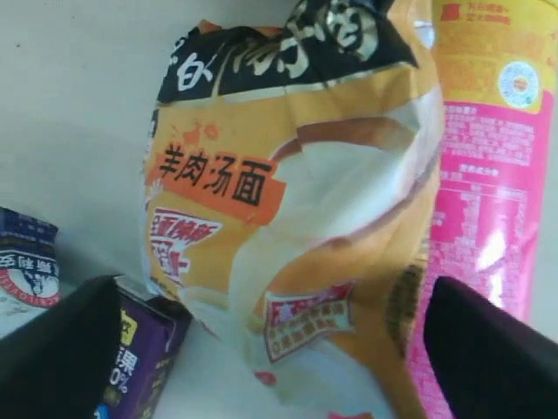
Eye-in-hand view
(1) the camera and the surface at [489, 367] more than 5 centimetres apart?
Solution: Yes.
(2) Relative to the camera, is the surface at [525, 28] farther off than the surface at [198, 374]?
Solution: No.
(3) Say the depth of the surface at [477, 25]. Answer in a sentence.
Solution: From the lens, the surface at [477, 25] is about 12.5 centimetres away.
(4) is the surface at [455, 404] more distant from the lens than the surface at [467, 149]
Solution: No.
(5) Estimate depth: the surface at [471, 193]. Answer in a sentence.
Solution: From the viewpoint of this photo, the surface at [471, 193] is 12.8 centimetres away.
